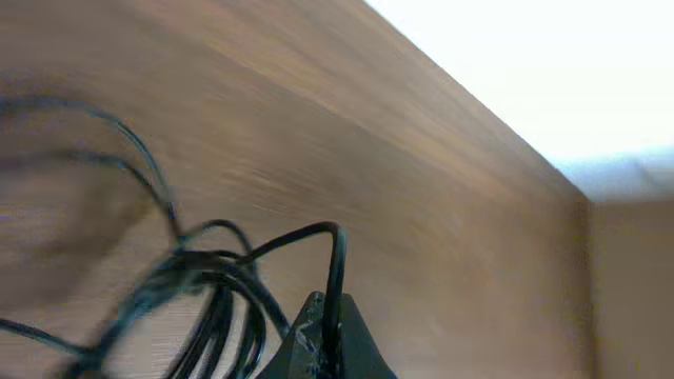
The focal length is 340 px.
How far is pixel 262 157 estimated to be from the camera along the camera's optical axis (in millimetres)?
265

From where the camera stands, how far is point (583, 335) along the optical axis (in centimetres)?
77.0

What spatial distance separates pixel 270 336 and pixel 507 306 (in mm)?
418

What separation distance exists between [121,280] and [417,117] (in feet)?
1.119

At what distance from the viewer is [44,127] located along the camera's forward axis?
179 mm

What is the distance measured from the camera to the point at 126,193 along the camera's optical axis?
0.658 ft

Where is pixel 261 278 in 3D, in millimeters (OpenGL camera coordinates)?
(-56, -65, -253)

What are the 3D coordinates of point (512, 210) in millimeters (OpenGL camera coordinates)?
(295, -34, -575)

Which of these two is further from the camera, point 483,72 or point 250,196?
point 483,72

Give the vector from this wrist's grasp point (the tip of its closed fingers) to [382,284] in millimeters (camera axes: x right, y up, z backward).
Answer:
(46, -60, -245)

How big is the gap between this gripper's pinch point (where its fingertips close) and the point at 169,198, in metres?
0.163

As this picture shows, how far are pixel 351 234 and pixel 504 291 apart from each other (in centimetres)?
33.9

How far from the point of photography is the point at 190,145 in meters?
0.228

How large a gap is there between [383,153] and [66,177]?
0.268 meters

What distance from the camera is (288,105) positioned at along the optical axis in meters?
0.286

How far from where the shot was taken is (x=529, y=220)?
24.43 inches

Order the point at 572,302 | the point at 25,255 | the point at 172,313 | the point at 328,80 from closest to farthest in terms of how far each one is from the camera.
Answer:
the point at 25,255 → the point at 172,313 → the point at 328,80 → the point at 572,302

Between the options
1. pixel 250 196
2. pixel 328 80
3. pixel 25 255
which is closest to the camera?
pixel 25 255

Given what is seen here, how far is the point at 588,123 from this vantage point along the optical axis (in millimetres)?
575

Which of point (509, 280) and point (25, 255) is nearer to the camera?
point (25, 255)

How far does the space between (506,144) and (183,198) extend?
542 millimetres

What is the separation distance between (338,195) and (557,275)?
24.12 inches

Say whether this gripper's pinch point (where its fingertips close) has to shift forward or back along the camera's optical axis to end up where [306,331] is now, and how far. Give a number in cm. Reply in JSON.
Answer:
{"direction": "back", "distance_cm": 2.5}

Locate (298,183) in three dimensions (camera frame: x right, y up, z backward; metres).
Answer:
(-0.033, 0.005, -0.285)

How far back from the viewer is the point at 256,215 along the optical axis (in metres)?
0.256

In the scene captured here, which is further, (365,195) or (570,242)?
(570,242)

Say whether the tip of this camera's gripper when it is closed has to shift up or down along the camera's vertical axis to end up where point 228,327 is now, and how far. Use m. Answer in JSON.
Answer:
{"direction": "down", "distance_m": 0.060}
